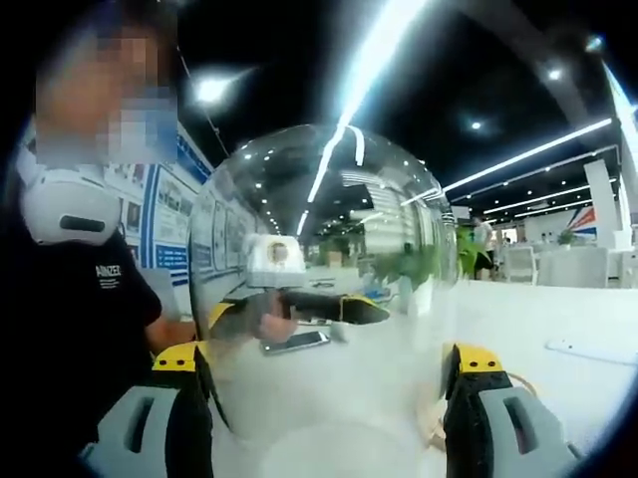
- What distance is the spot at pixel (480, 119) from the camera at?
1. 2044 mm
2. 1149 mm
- 1
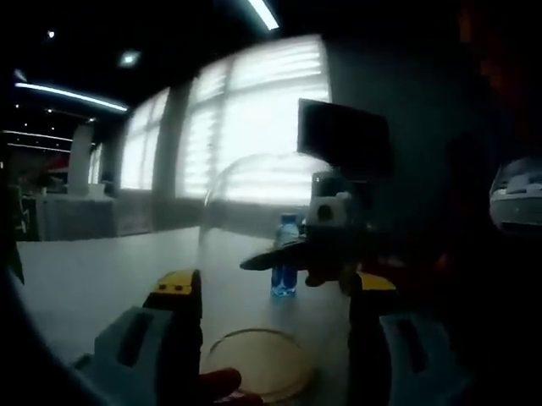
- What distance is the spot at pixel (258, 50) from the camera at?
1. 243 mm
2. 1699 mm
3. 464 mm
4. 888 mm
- 2
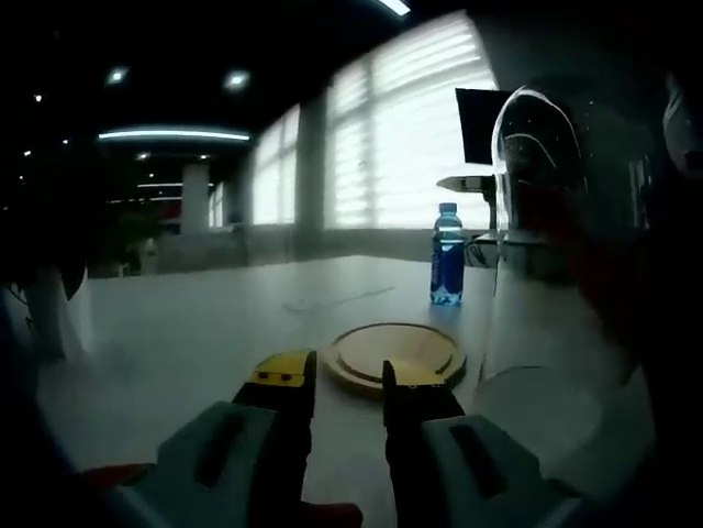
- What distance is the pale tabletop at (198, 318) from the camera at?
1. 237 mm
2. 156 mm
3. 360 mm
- 3
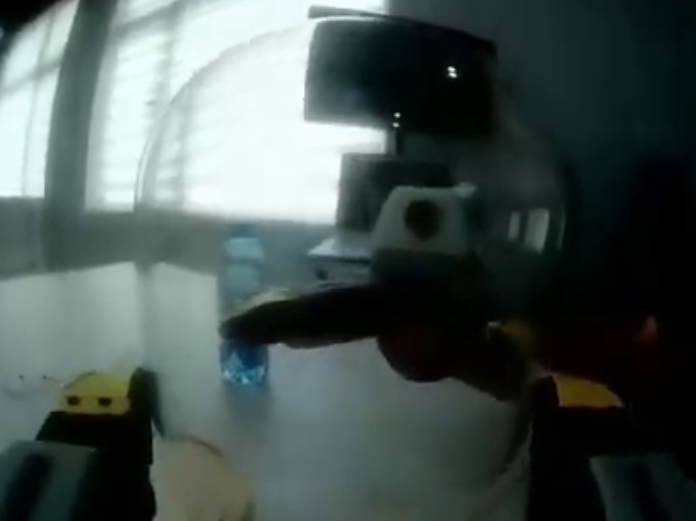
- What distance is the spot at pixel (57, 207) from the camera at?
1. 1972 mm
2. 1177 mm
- 1
